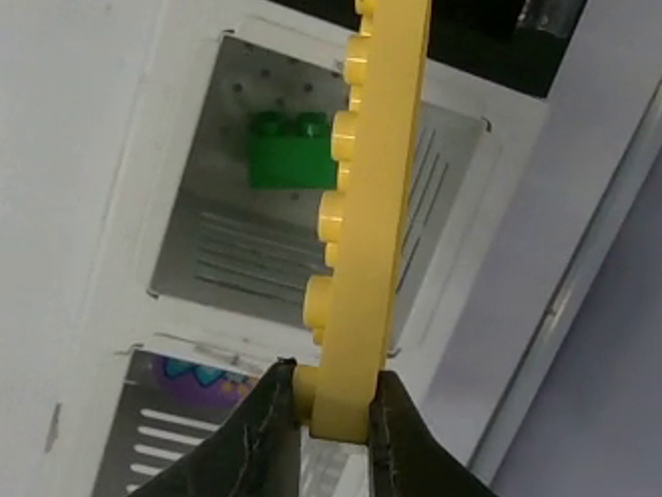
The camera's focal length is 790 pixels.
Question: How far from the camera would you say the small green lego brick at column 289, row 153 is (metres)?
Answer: 0.288 metres

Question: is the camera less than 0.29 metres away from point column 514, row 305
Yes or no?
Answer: No

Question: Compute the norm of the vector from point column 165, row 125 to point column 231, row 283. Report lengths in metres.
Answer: 0.060 metres

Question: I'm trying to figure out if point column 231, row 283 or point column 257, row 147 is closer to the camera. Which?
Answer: Point column 231, row 283

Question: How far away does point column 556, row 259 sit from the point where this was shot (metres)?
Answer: 0.382 metres

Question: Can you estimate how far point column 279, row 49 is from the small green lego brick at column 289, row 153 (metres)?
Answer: 0.085 metres

